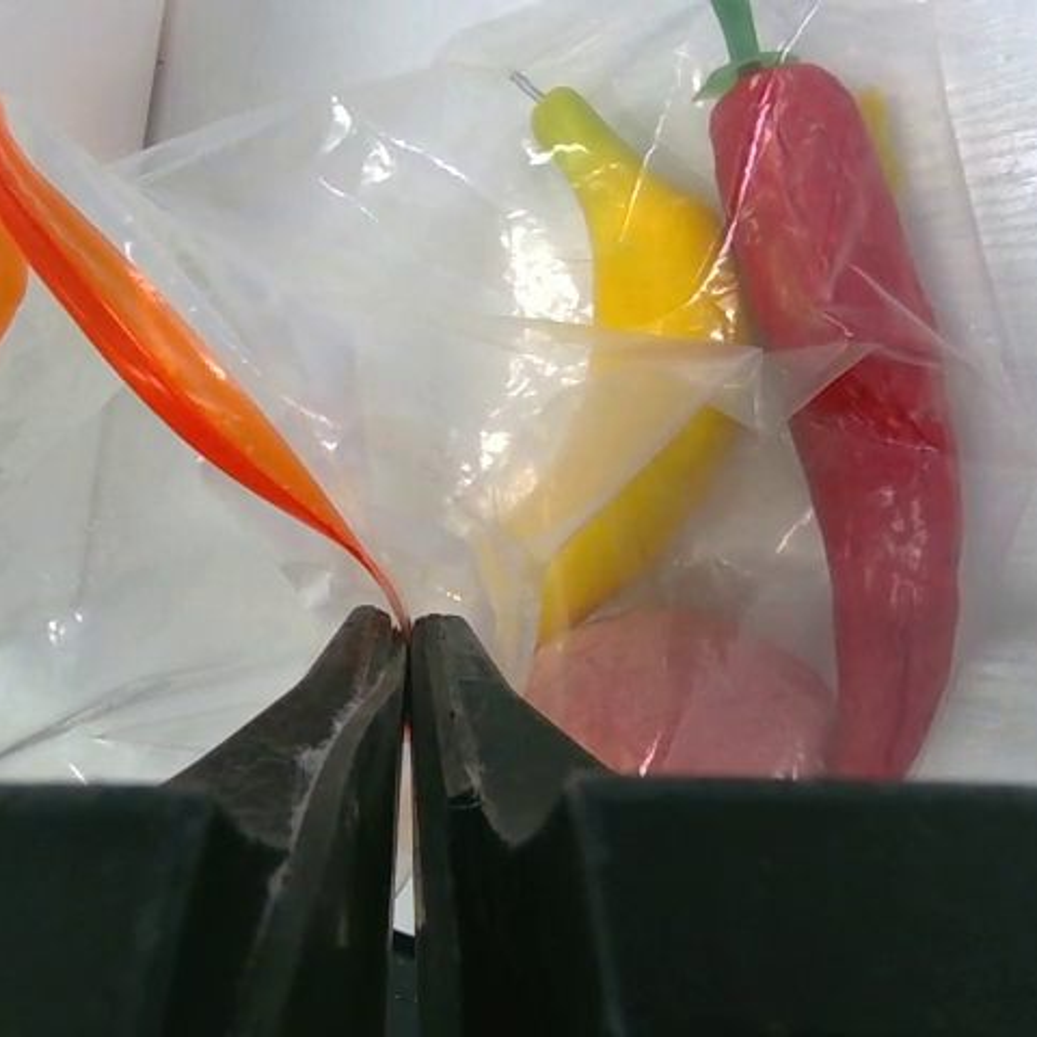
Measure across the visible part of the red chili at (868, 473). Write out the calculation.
Real span ~ 14.5 cm
Endpoints: (790, 62), (921, 748)
Span in pixels = sqrt((921 - 790)**2 + (748 - 62)**2) = 698 px
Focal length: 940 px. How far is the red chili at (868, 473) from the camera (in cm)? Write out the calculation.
Distance = focal length * real span / span in pixels = 940 * 14.5 / 698 = 19.5 cm
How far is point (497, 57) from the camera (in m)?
0.240
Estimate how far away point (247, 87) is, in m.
0.292
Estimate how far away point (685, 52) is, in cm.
21.1
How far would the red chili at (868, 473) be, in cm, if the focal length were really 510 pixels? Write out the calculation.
Distance = focal length * real span / span in pixels = 510 * 14.5 / 698 = 10.6 cm
